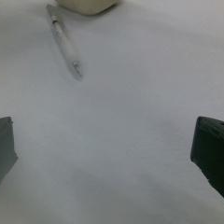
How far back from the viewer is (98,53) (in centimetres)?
20.7

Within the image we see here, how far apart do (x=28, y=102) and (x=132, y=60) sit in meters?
0.107

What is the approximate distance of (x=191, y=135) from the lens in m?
0.152

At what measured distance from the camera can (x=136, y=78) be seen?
18.6cm

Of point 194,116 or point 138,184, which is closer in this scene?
point 138,184

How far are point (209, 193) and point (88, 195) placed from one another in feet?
0.233

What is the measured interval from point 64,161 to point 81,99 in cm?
5.6

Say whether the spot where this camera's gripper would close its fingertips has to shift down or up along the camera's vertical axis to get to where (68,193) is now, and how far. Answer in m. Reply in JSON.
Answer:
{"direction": "down", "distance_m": 0.043}

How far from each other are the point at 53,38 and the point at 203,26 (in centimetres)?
17.3

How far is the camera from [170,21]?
0.255 meters

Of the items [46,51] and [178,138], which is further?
[46,51]

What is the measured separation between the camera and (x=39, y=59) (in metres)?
0.197

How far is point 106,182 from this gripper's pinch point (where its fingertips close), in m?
0.039

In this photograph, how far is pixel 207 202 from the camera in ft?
0.405

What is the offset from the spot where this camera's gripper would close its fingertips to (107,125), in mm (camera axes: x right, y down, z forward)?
(3, 4, 40)

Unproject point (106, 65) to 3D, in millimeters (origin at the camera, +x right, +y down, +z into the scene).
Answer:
(-5, -44, 196)

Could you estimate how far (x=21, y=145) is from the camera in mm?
136

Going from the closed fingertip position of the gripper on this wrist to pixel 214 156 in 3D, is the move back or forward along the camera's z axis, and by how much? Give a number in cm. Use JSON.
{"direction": "back", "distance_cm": 2.6}

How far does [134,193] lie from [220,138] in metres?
0.062

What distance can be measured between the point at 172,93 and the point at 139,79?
0.101 ft

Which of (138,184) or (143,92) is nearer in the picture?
(138,184)

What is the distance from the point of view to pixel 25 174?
4.86 inches

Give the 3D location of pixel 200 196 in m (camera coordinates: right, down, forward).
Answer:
(0.051, 0.049, 0.125)

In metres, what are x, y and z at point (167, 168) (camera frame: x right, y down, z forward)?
(0.035, 0.036, 0.134)

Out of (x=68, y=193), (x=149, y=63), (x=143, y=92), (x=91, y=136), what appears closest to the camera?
(x=68, y=193)

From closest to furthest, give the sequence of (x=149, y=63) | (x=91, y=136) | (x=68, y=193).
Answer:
(x=68, y=193), (x=91, y=136), (x=149, y=63)

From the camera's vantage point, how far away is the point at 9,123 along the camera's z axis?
0.283 ft
